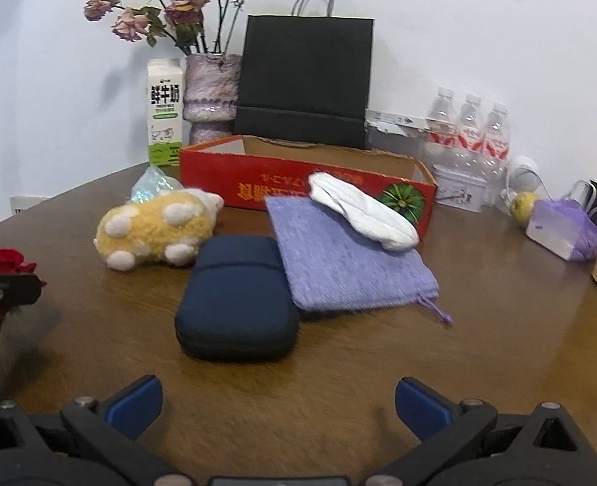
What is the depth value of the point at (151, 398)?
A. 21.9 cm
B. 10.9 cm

B.

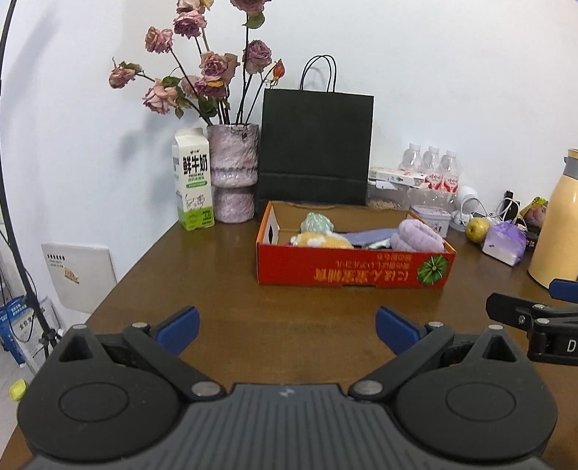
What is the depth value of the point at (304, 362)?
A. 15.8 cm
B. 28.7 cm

B.

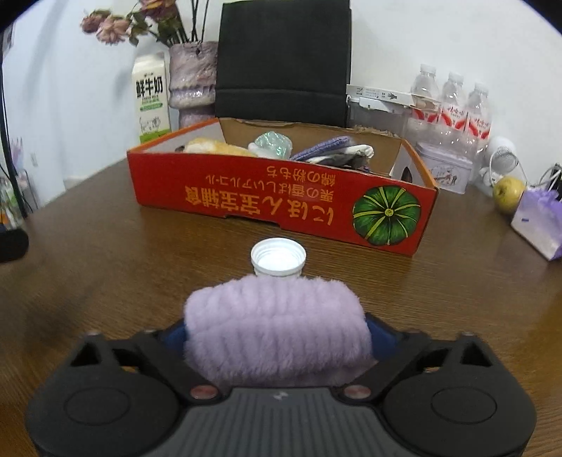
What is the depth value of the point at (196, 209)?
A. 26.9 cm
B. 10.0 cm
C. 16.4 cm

A.

